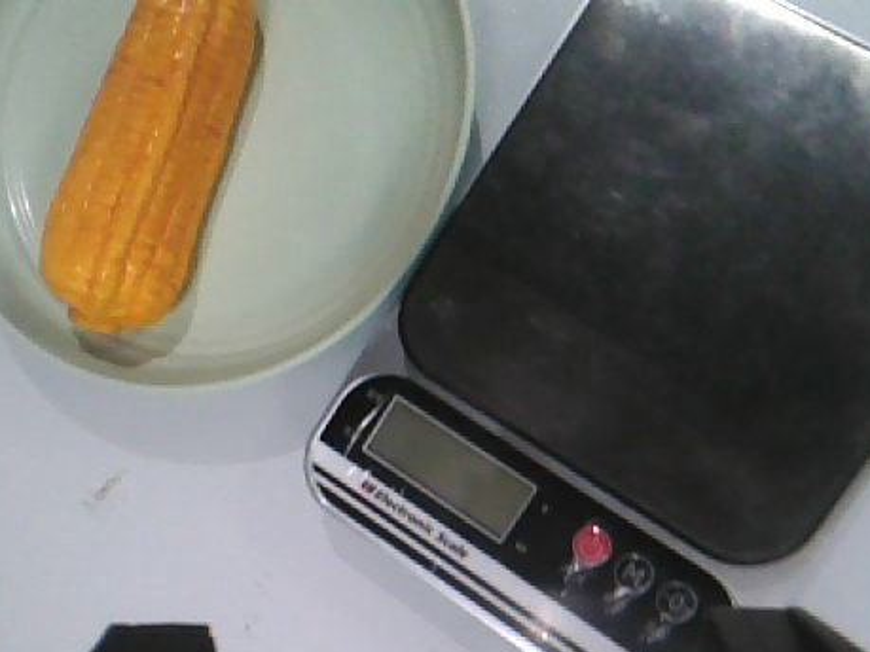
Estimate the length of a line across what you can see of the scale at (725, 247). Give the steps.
Actual size ≈ 19.5 cm
Edge pixels: (473, 614), (860, 45)
Apparent size = √((860 - 473)² + (614 - 45)²) = 688 px
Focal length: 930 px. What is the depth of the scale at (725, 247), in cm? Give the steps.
Depth = focal length × actual size / apparent size = 930 × 19.5 / 688 = 26.4 cm
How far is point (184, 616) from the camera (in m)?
0.334
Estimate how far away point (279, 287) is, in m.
0.325
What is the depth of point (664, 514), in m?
0.264
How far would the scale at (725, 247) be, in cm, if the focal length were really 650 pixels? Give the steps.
Depth = focal length × actual size / apparent size = 650 × 19.5 / 688 = 18.4 cm
